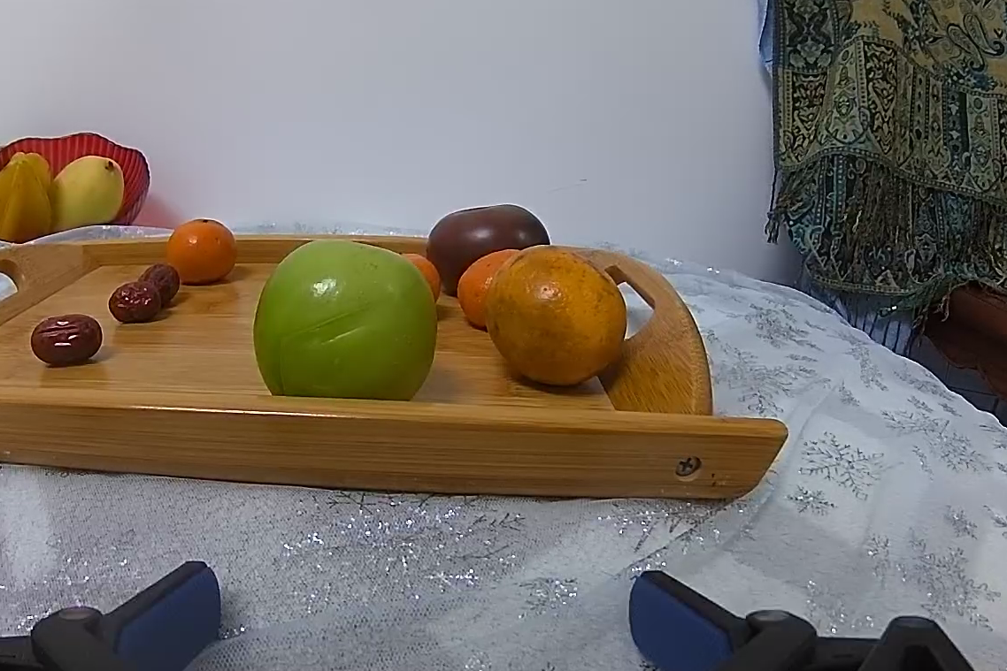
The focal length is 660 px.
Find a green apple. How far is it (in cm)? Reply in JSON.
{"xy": [343, 322], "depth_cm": 18.5}
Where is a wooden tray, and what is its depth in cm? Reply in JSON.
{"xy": [171, 398], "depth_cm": 18.3}
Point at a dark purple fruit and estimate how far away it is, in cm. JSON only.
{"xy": [73, 338], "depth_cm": 24.3}
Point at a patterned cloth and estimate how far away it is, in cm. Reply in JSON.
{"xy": [938, 79], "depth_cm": 51.1}
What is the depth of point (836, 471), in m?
0.21
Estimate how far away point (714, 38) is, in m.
0.62
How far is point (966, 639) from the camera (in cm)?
13.5
